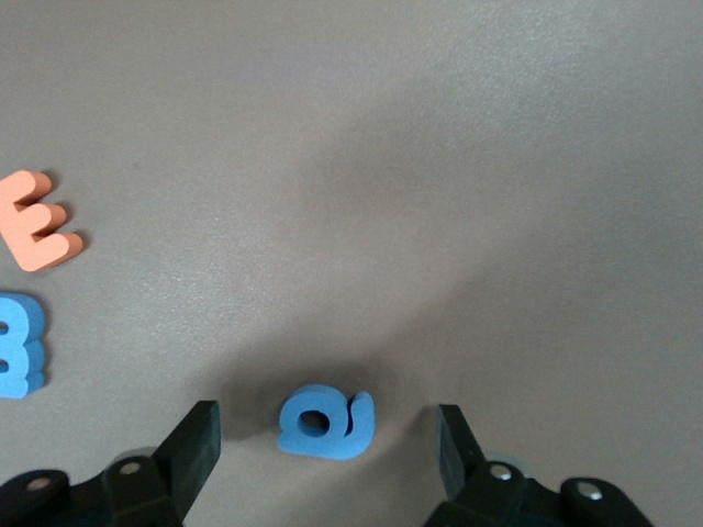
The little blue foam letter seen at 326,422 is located 0.012 metres from the end effector's fingertips.
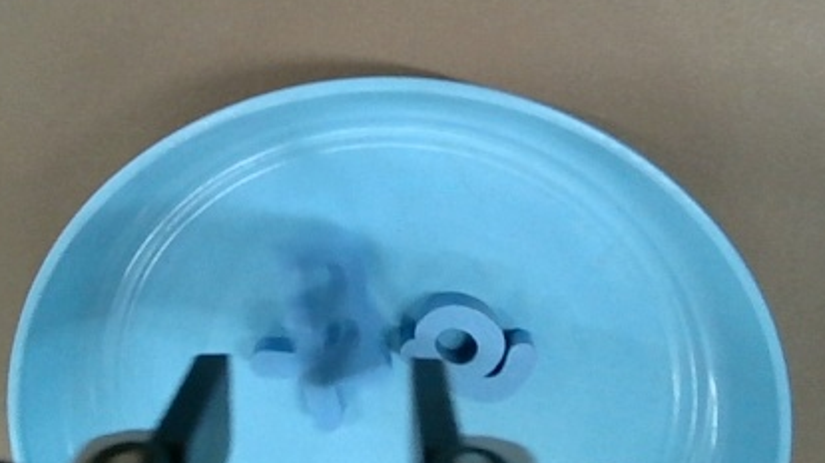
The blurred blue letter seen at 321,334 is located 0.043 metres from the end effector's fingertips.
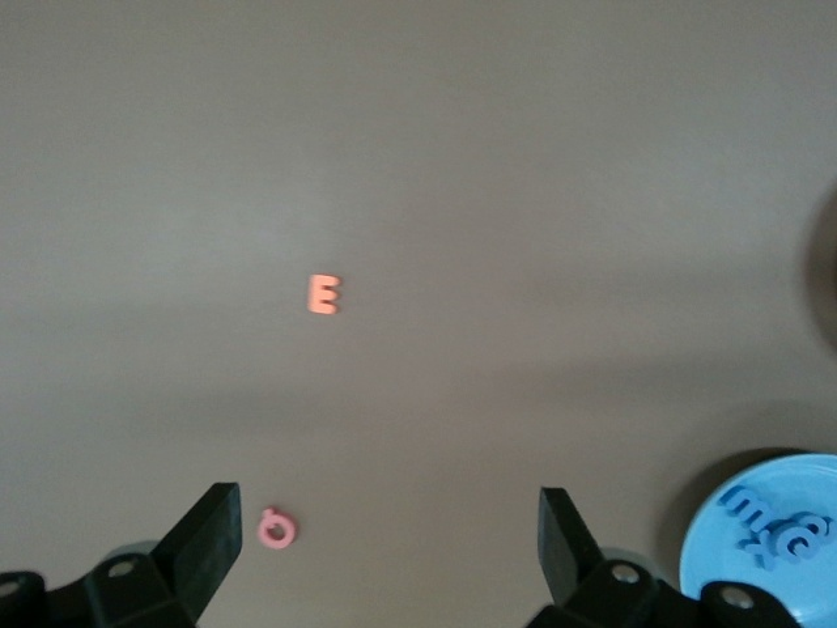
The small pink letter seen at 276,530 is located 0.345 metres from the end effector's fingertips.
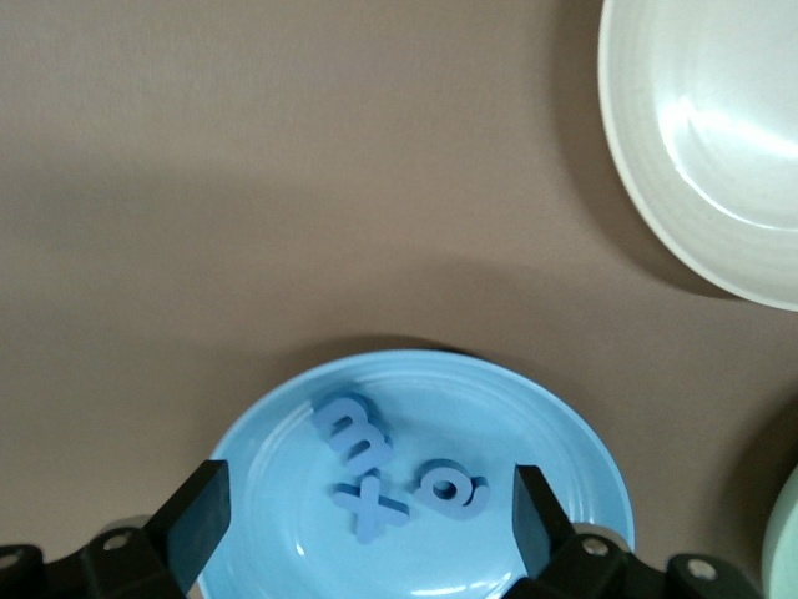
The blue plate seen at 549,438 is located 0.093 metres from the end effector's fingertips.
